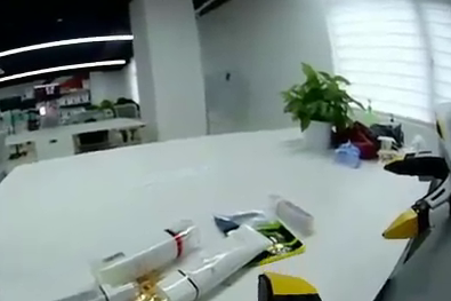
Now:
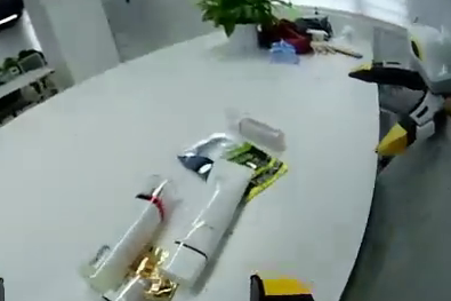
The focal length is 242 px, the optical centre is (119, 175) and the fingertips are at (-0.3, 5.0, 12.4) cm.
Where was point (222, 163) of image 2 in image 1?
[248, 229]
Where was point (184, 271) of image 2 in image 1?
[174, 295]
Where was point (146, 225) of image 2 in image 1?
[161, 253]
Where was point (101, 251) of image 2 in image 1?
[116, 255]
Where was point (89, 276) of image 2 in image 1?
[98, 268]
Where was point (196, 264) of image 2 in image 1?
[186, 293]
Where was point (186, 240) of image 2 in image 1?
[190, 275]
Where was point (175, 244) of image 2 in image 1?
[179, 273]
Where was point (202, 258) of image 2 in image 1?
[194, 291]
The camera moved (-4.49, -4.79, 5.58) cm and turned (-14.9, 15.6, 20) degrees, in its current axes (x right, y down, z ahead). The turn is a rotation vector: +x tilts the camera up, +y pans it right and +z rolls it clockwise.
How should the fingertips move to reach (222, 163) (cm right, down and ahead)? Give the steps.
Match in image 1: (248, 229)
Lens distortion: too large to triangulate
Depth ≈ 32.5 cm
Right of the camera ≈ 14.6 cm
Down from the camera ≈ -1.8 cm
From the fingertips = (right, down, depth) − fingertips = (14.6, -1.8, 32.5) − (-0.3, 5.0, 12.4) = (14.9, -6.8, 20.1) cm
Between the fingers? no
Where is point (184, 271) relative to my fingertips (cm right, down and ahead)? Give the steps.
Match in image 1: (174, 295)
Lens distortion: noticeable, but triangulation still works here
With the camera's turn undone = (174, 295) rotated by (14.9, -15.6, -20) degrees = (130, 210)
Disparity in y = 210 − 271 = -61 px
Pixels from centre = 210 − 175 = 35 px
Depth = (focal length × move down − pixels from centre × move ahead) ÷ disparity = (242 × (-4.79) − 35 × 5.58) ÷ (-61) = (-1159.18 − 195.3) ÷ (-61) = -1354.48 ÷ (-61) = 22.2 cm
Right of the camera ≈ 6.5 cm
Down from the camera ≈ 9.6 cm
From the fingertips = (right, down, depth) − fingertips = (6.5, 9.6, 22.2) − (-0.3, 5.0, 12.4) = (6.8, 4.6, 9.8) cm
Between the fingers? no
